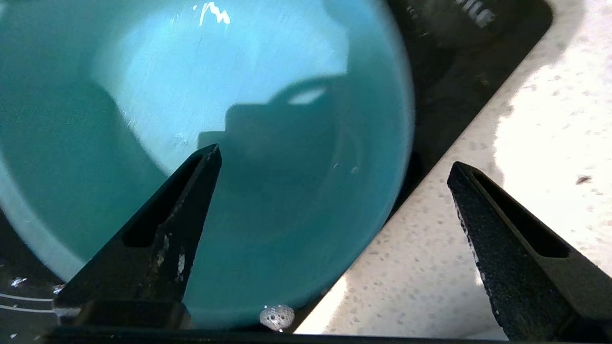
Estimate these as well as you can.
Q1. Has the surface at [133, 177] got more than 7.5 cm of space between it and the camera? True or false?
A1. true

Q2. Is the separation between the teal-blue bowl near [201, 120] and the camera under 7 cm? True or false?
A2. false

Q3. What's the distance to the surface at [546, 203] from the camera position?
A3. 14.8 cm

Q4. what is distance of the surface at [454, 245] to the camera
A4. 15.4 cm

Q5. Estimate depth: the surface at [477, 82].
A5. 14.7 cm

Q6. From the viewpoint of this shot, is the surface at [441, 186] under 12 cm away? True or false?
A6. false

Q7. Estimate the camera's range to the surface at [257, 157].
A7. 14.3 cm

